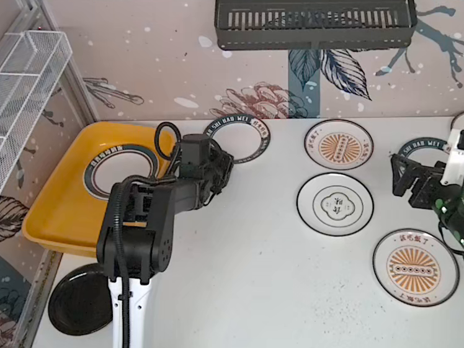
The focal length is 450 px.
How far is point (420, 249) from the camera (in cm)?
97.6
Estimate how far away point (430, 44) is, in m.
1.09
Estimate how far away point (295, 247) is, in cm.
99.2
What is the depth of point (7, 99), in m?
0.85
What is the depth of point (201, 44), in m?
1.09
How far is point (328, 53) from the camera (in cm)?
111.6
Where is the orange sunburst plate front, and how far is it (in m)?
(415, 267), 0.951 m
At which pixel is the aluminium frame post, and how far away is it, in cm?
(51, 21), 101.2 cm
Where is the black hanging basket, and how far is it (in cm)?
(283, 20), 107.4 cm
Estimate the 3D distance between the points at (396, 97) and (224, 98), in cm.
46.3
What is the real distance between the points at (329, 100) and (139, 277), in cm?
74.9
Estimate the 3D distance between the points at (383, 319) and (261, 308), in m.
0.24
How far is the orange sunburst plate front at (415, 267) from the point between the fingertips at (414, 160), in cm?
26.9
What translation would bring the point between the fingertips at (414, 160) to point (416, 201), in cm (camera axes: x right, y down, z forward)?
-2.2, 6.5, -8.7
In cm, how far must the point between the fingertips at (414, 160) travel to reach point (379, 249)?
25.3
